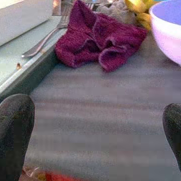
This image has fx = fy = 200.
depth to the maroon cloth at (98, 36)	291 mm
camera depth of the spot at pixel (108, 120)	185 mm
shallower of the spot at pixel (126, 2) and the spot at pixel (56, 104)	The spot at pixel (56, 104)
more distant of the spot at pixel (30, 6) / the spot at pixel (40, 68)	The spot at pixel (30, 6)
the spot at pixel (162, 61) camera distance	261 mm
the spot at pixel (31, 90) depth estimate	230 mm
